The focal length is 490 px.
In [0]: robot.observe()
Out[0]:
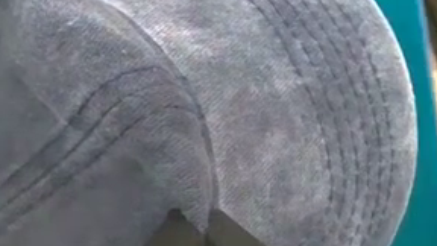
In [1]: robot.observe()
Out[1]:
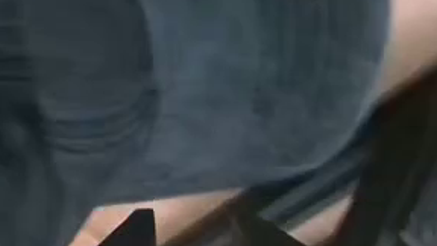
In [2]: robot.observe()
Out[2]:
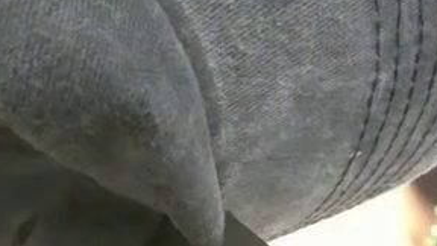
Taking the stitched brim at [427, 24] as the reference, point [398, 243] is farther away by twenty-two centimetres.
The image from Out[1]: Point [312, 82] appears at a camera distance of seventeen centimetres.
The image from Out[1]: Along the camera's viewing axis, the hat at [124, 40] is sixteen centimetres out.
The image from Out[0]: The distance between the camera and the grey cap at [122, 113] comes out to ten centimetres.
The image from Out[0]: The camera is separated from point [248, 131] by twelve centimetres.
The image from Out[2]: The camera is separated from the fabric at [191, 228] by eight centimetres.
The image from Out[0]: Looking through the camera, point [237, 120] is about twelve centimetres away.
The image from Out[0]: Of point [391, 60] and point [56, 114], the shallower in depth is point [56, 114].
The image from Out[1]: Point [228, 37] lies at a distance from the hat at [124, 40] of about three centimetres.
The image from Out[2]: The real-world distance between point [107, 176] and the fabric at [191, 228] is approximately two centimetres.
